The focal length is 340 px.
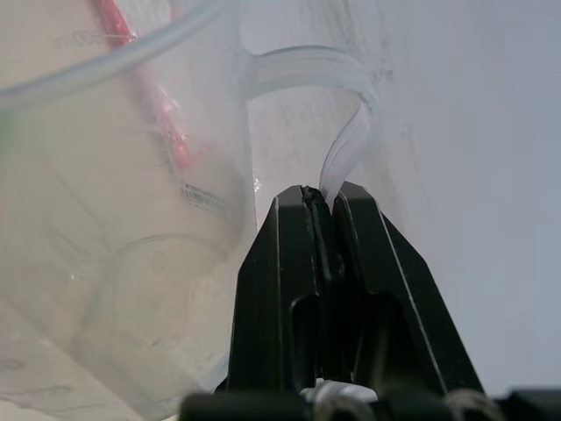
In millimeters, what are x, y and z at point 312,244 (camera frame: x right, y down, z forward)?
(6, 7, 66)

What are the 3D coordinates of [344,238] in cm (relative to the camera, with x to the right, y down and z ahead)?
(1.2, 0.6, 6.7)

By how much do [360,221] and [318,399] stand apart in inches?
1.28

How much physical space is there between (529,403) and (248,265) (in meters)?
0.049

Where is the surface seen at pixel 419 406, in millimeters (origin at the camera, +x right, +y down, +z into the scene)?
(21, 30, 51)

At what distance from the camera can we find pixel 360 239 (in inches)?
2.55

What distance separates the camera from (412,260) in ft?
0.209

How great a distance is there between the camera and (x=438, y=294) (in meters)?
0.061

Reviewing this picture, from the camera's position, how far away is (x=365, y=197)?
0.074m

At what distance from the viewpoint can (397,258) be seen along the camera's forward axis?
63 mm

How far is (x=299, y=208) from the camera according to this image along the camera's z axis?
2.85 inches

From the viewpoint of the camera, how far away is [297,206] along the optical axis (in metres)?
0.073

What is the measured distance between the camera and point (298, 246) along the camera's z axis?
0.064 meters

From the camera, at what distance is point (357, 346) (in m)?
0.064
